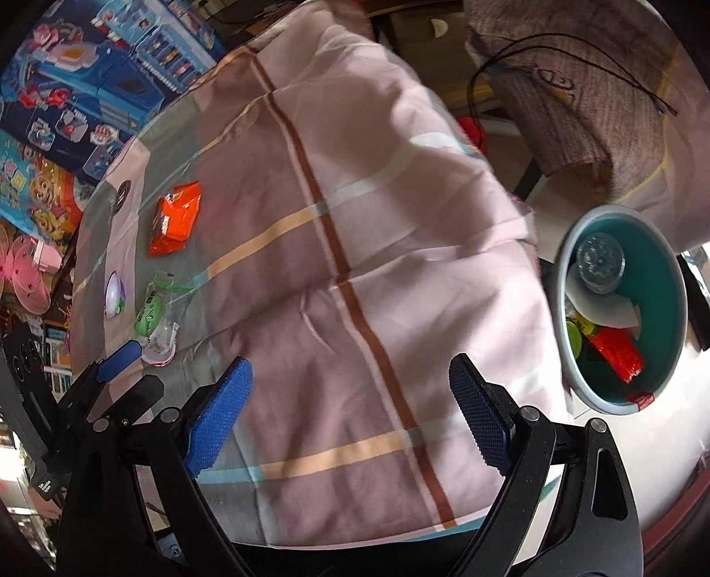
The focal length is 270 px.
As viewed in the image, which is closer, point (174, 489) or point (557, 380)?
point (174, 489)

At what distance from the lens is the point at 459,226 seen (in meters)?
0.171

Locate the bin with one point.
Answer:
[674, 284]

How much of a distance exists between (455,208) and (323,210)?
0.366 feet

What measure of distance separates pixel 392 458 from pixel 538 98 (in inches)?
17.30

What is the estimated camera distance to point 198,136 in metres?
0.339

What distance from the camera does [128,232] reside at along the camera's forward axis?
0.350 meters

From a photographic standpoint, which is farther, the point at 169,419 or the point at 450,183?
the point at 450,183

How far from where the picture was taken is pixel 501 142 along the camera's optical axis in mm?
661

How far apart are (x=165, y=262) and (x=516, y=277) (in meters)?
0.370

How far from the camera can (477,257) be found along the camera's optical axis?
6.08 inches

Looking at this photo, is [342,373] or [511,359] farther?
[342,373]

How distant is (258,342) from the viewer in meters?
0.212

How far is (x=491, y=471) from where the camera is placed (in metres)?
0.140

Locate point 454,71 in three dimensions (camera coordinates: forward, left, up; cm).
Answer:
(44.5, -23.4, 48.9)

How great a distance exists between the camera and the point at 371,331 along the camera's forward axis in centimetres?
18.2

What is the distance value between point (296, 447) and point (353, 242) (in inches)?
6.77

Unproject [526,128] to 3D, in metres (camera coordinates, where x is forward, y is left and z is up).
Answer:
(0.281, -0.248, 0.223)
